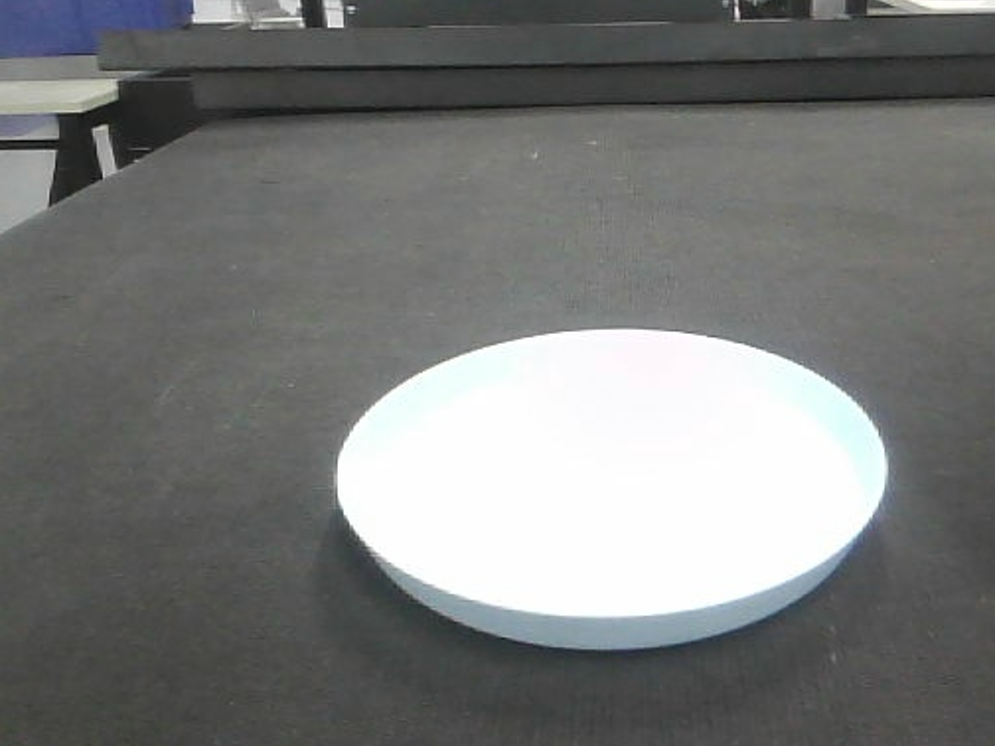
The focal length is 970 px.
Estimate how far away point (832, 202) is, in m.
0.674
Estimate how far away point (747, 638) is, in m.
0.274
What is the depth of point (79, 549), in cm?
32.0
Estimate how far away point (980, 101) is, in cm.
98.6
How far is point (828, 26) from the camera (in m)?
0.974
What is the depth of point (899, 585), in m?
0.296
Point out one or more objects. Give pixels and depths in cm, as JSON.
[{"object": "black metal frame rack", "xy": [395, 2], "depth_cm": 175.5}]
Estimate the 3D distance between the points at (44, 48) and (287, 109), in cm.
81.4
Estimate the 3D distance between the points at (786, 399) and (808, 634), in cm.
12.4
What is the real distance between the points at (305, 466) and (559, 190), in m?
0.397
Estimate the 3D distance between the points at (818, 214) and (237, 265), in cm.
37.1
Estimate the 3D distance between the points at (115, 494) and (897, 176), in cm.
57.2
